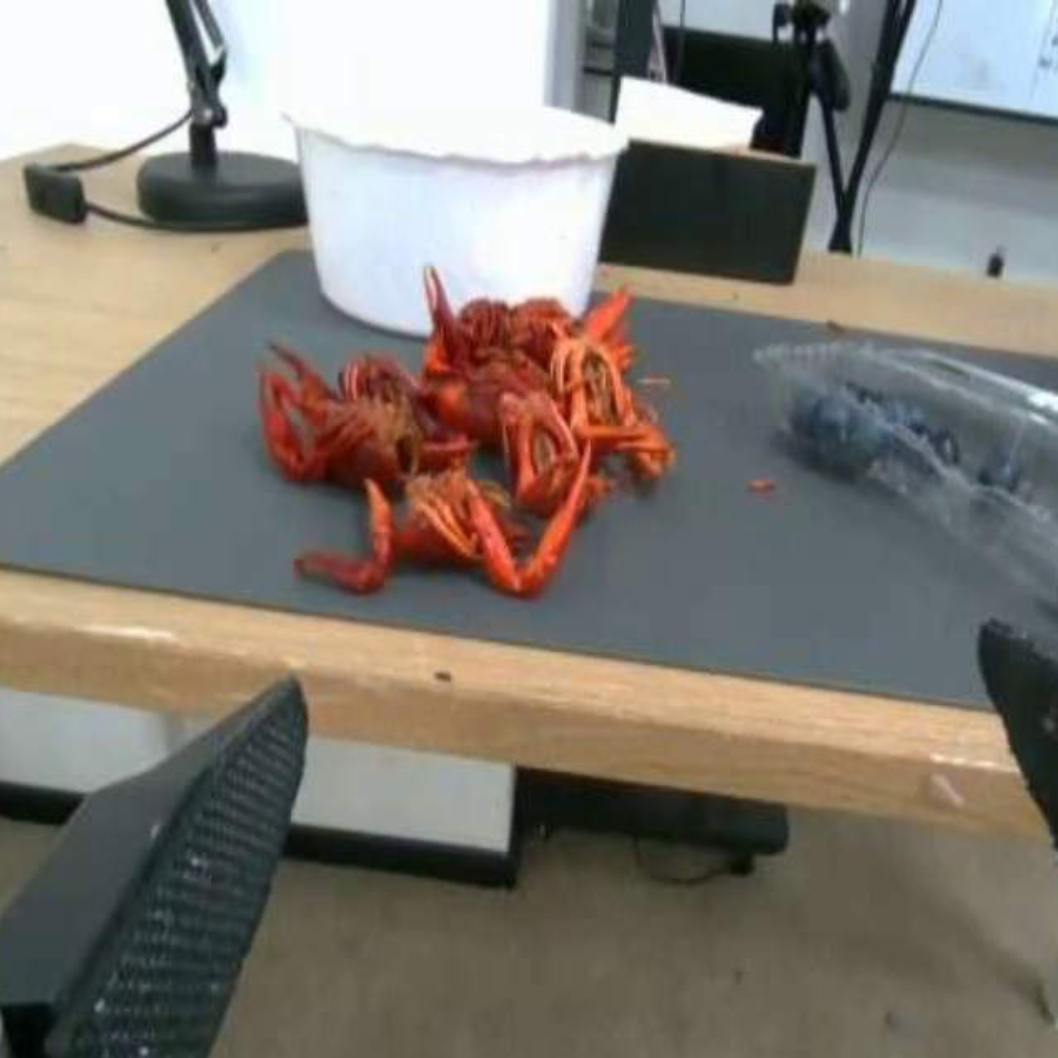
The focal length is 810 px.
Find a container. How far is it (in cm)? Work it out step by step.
Location: (489, 197)
Endpoints: (311, 224), (608, 202)
Apparent span = √((608 - 311)² + (224 - 202)²) = 298 px
True span ≈ 18.8 cm
Depth = focal length × true span / apparent span = 810 × 18.8 / 298 = 51.1 cm
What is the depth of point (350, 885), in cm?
121.3
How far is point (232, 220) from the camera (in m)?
0.669
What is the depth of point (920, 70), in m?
2.274
